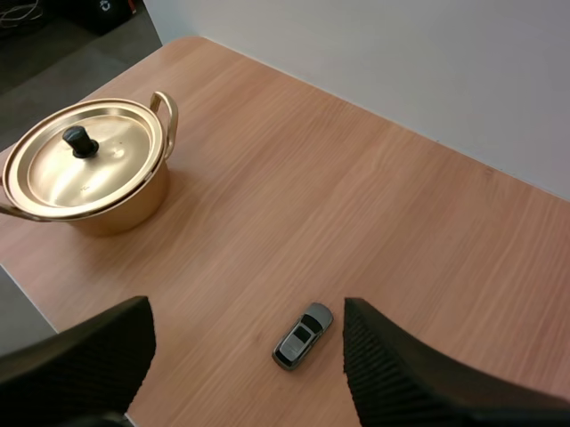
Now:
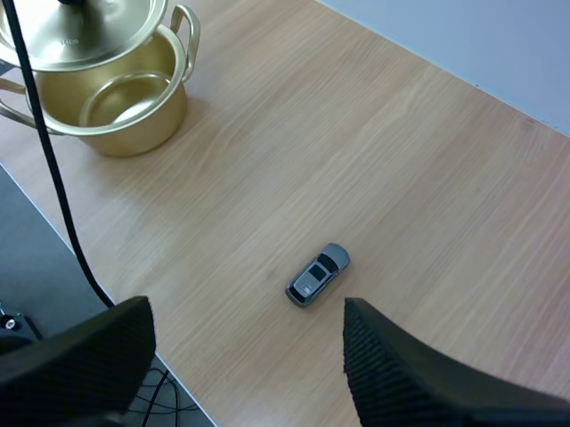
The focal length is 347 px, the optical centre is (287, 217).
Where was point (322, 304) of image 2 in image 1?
[310, 366]
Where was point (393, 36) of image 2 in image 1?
[357, 101]
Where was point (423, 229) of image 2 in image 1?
[402, 281]
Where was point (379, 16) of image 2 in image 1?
[343, 85]
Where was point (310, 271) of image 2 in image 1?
[295, 333]
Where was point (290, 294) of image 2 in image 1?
[277, 359]
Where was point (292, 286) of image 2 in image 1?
[278, 349]
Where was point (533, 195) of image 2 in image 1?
[501, 239]
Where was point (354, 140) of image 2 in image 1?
[329, 200]
